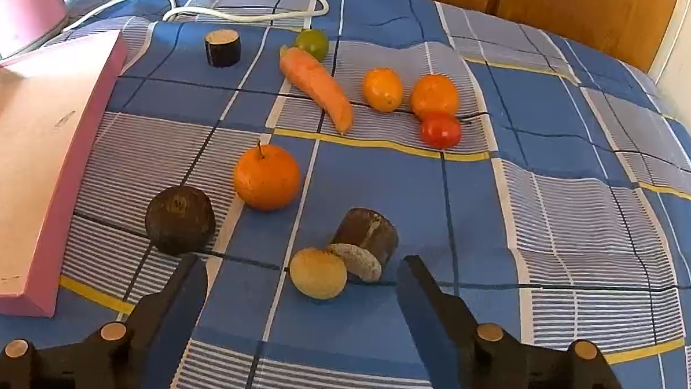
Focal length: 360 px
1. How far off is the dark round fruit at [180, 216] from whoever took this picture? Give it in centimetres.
18.1 cm
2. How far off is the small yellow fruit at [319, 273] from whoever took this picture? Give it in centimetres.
16.2 cm
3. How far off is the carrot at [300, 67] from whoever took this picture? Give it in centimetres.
28.5 cm
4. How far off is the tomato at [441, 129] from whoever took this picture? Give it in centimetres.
24.1 cm
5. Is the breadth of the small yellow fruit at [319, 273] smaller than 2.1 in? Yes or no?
yes
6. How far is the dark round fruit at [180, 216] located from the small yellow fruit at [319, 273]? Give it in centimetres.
7.8 cm
